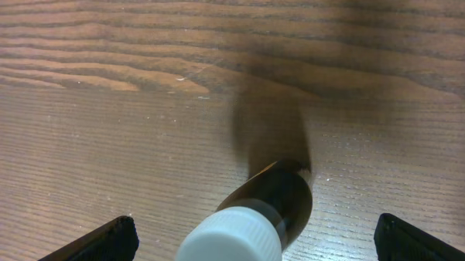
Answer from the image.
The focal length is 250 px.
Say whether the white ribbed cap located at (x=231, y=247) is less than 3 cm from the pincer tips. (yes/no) Yes.
